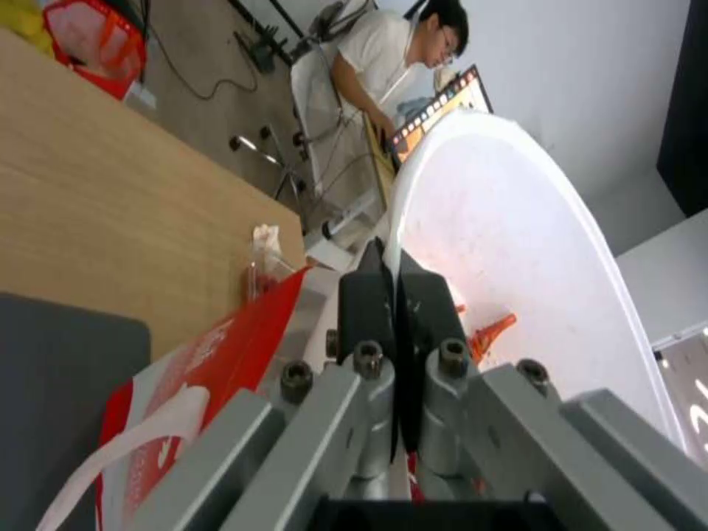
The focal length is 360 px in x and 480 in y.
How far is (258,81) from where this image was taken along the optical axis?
2658 mm

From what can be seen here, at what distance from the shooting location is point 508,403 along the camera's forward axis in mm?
76

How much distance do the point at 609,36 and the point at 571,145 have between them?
1.02 m

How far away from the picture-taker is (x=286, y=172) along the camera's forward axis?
2399mm

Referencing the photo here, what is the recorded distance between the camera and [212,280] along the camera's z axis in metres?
0.58

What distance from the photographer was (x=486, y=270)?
0.22 m

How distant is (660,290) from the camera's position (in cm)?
372.4

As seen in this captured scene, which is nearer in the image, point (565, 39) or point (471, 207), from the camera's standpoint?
point (471, 207)

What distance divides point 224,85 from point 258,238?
1892mm

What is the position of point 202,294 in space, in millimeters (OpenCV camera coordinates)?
(-232, 32, 549)

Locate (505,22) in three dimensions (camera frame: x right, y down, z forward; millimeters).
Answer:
(1314, -1582, 3065)

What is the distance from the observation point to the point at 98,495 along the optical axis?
0.33 metres

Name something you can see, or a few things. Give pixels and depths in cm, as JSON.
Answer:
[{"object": "bowl", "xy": [517, 243], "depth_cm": 21.7}]

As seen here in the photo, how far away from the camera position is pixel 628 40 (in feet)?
11.06

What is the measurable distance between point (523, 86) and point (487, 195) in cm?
390.4

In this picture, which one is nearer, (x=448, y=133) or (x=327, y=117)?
(x=448, y=133)

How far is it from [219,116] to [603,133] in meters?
4.18

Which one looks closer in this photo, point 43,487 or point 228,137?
point 43,487
